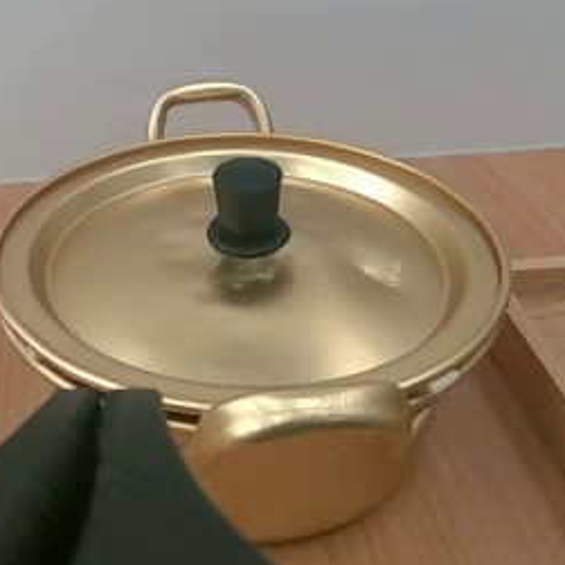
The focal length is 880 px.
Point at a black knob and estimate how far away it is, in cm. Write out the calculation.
Position in the image: (246, 228)
Opposite edges: (248, 158), (248, 257)
Span in pixels = 257 - 158 = 99 px
Real span ≈ 3.2 cm
Distance from the camera = focal length * real span / span in pixels = 880 * 3.2 / 99 = 28.4 cm
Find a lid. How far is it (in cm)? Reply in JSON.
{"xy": [208, 268], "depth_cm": 28.0}
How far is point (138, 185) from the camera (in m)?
0.343
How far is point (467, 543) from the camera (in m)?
0.275
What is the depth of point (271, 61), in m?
0.474
